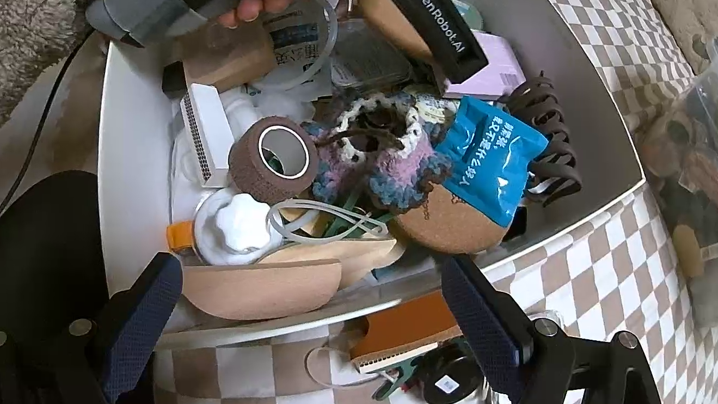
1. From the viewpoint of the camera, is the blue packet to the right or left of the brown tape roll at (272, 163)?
right
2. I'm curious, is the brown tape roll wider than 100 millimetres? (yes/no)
no
